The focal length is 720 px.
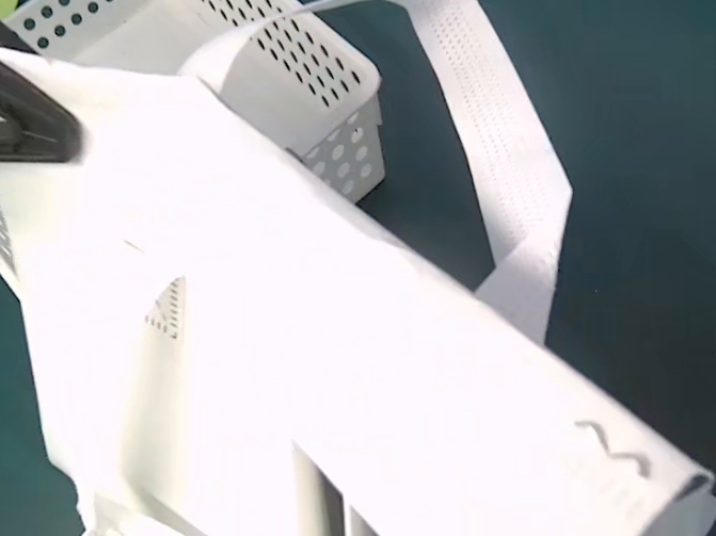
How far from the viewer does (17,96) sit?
20.1 cm

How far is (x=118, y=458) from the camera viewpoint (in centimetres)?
25.8

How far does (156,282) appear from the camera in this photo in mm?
215

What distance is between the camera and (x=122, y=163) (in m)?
0.207

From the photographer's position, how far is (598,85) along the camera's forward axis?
1.565ft

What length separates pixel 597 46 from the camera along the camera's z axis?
0.496 meters

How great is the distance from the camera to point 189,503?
255 millimetres

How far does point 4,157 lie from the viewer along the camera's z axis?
21.2cm

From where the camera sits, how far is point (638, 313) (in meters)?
0.386
